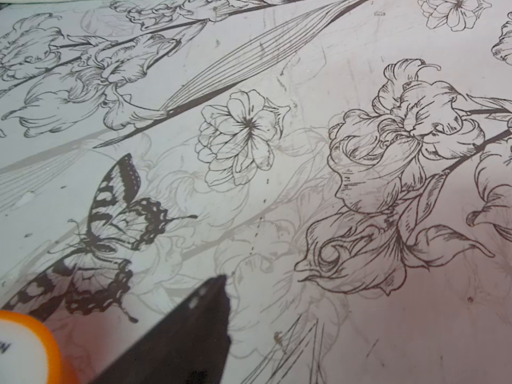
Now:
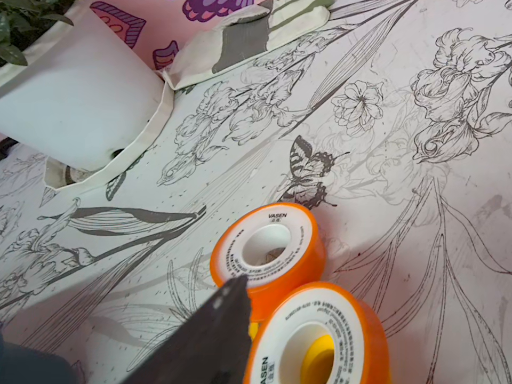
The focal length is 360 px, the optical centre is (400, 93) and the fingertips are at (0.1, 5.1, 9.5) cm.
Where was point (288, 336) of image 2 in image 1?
out of view
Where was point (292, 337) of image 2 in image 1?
out of view
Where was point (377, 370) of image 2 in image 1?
out of view
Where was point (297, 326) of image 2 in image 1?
out of view
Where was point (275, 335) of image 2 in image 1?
out of view
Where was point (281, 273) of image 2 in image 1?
out of view
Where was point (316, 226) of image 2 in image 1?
[63, 379]
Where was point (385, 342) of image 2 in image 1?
out of view
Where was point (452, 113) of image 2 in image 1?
[378, 202]
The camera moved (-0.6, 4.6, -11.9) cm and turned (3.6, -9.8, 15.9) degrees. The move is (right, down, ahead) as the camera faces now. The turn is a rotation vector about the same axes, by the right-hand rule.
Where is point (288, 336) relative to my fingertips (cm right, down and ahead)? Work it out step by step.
Same point in image 1: out of view, so can't triangulate
Depth ≈ 19.4 cm
Right of the camera ≈ -6.1 cm
Down from the camera ≈ 12.3 cm
From the fingertips = (right, down, depth) − fingertips = (-6.1, 12.3, 19.4) − (0.1, 5.1, 9.5) = (-6.2, 7.2, 9.9) cm
Is that point where the fingertips would close? no
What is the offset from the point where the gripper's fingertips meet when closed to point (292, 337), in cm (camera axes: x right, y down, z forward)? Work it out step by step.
Same point in image 1: out of view, so can't triangulate
Depth ≈ 19.3 cm
Right of the camera ≈ -5.8 cm
Down from the camera ≈ 12.2 cm
From the fingertips = (right, down, depth) − fingertips = (-5.8, 12.2, 19.3) − (0.1, 5.1, 9.5) = (-5.9, 7.1, 9.8) cm
Is that point where the fingertips would close? no
